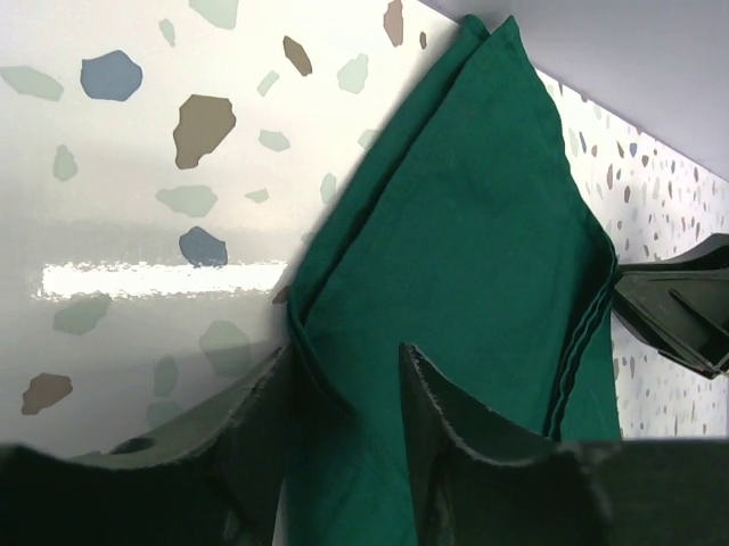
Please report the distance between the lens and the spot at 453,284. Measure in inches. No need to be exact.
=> 8 inches
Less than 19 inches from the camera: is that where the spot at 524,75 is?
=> yes
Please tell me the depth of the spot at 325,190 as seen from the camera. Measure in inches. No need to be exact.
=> 6 inches
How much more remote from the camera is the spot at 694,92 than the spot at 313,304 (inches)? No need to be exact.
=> 6 inches
